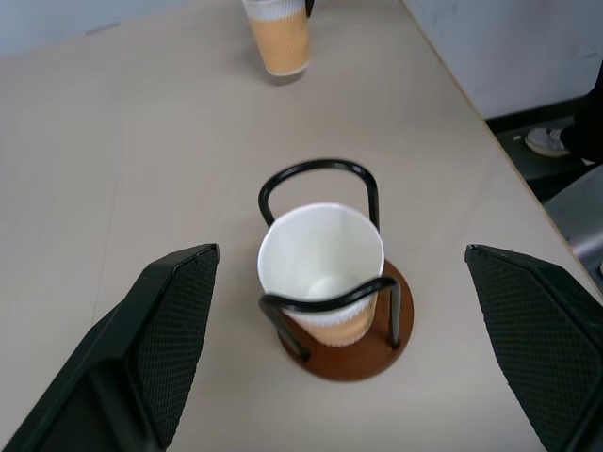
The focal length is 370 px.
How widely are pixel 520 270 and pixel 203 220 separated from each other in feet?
1.006

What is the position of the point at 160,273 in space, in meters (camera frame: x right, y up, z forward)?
(-0.029, -0.009, 0.076)

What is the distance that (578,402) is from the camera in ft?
0.207

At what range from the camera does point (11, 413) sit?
299mm

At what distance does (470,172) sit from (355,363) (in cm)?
19.4

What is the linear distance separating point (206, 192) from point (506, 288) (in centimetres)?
32.1

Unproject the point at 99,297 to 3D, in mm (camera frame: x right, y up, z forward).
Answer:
(-185, -63, 336)

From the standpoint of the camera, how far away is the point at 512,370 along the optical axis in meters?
0.082

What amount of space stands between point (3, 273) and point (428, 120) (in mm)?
457

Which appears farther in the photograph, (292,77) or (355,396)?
(292,77)

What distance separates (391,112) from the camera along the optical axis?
1.241ft

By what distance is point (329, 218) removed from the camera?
0.221m

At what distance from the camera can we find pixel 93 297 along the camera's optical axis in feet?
1.108

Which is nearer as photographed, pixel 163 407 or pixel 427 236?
pixel 163 407

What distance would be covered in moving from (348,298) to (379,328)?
0.105 metres

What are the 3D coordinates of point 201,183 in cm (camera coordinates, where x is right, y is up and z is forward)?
(-10.2, 4.6, 37.8)

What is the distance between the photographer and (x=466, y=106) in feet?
1.195

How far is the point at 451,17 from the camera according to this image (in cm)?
86.1

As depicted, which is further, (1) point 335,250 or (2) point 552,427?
(1) point 335,250

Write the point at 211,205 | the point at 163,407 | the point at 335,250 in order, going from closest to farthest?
the point at 163,407, the point at 335,250, the point at 211,205

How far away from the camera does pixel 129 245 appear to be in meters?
0.357

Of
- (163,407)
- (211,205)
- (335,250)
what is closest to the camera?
(163,407)

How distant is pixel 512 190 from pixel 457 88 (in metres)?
0.135
